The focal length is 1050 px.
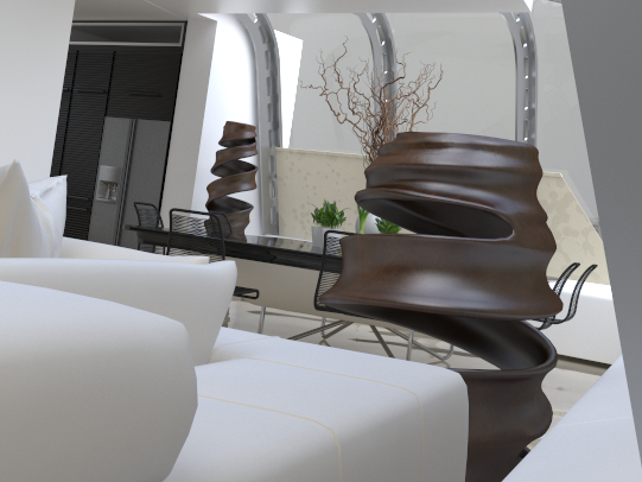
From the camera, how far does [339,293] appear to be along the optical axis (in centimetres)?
279

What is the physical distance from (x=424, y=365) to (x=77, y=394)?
151 centimetres

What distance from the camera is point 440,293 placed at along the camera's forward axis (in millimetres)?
2654

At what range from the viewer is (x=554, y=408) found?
6.63 meters

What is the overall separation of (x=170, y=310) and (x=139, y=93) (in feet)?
32.9

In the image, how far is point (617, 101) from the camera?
42cm

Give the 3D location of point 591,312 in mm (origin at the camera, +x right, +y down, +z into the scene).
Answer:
(2427, 640, 9567)

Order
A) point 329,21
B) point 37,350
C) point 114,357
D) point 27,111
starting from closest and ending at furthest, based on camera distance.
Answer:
point 37,350, point 114,357, point 27,111, point 329,21

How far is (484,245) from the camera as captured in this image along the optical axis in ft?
8.76

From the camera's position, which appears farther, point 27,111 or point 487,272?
point 27,111

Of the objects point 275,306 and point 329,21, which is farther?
point 329,21

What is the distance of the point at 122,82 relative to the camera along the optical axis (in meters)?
11.7

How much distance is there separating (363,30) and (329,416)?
9.65m

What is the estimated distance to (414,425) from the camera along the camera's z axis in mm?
1838

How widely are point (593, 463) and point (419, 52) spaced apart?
9459mm

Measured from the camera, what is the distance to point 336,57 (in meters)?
11.2

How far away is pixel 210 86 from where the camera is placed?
11.0m

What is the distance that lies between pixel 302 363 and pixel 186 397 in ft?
3.40

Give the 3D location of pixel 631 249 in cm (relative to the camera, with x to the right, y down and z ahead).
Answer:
(12, 0, 42)

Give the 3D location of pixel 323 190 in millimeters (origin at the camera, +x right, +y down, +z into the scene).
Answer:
(25, -560, 11635)

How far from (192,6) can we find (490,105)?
10.2ft

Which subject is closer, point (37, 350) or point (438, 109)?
point (37, 350)

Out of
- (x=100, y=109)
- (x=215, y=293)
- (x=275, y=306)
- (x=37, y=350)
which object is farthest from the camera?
(x=100, y=109)
